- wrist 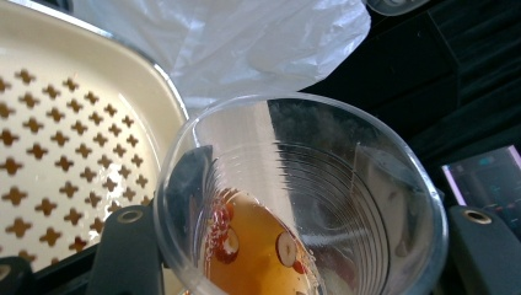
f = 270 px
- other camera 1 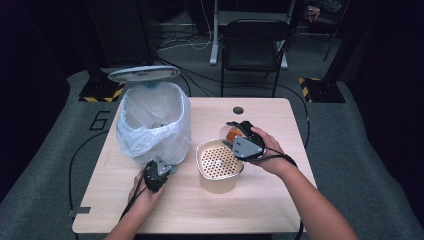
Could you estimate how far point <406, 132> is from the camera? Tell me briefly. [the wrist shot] 162.4 cm or so.
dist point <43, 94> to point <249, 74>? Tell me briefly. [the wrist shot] I'd say 15.1 cm.
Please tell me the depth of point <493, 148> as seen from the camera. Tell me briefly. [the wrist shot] The depth is 166.1 cm.
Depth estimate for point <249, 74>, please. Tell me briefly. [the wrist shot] The depth is 23.8 cm.
